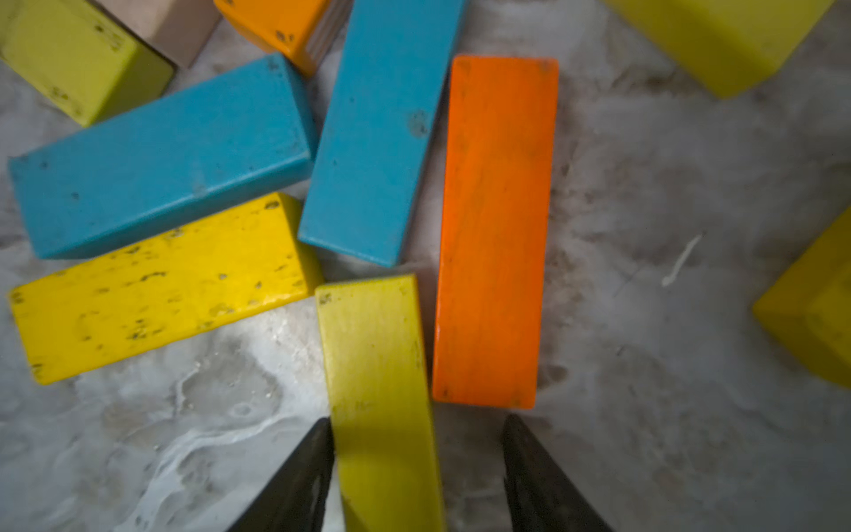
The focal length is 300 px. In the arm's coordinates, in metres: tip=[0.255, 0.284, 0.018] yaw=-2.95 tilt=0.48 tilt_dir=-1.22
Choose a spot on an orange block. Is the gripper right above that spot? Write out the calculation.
Orange block: at (494, 230)
Spot straight below the gripper: (421, 434)
Gap right in the image ≈ 0.021 m
Gap up in the image ≈ 0.059 m
Image right, in the arm's axes = (cos(yaw), sin(yaw)) = (cos(-2.95), sin(-2.95)) = (-0.982, -0.190)
Image up, in the arm's axes = (-sin(yaw), cos(yaw)) = (0.190, -0.982)
Move = gap right × image right + gap up × image up = 0.021 × (-0.982, -0.190) + 0.059 × (0.190, -0.982) = (-0.009, -0.062) m
New position = tip + move = (0.255, 0.284) + (-0.009, -0.062) = (0.246, 0.222) m
Length of the move = √((-0.009)² + (-0.062)²) = 0.063 m
Lined up (within 0.02 m)? 0.063 ≥ 0.02, so no
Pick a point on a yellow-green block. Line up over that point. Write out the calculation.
Yellow-green block: at (382, 391)
Spot straight below the gripper: (421, 434)
Gap right in the image ≈ -0.010 m
Gap up in the image ≈ 0.015 m
Image right, in the arm's axes = (cos(yaw), sin(yaw)) = (cos(-2.95), sin(-2.95)) = (-0.982, -0.190)
Image up, in the arm's axes = (-sin(yaw), cos(yaw)) = (0.190, -0.982)
Move = gap right × image right + gap up × image up = -0.010 × (-0.982, -0.190) + 0.015 × (0.190, -0.982) = (0.013, -0.013) m
New position = tip + move = (0.255, 0.284) + (0.013, -0.013) = (0.268, 0.271) m
Length of the move = √(0.013² + (-0.013)²) = 0.018 m
Already lined up (within 0.02 m)? 0.018 < 0.02, so yes
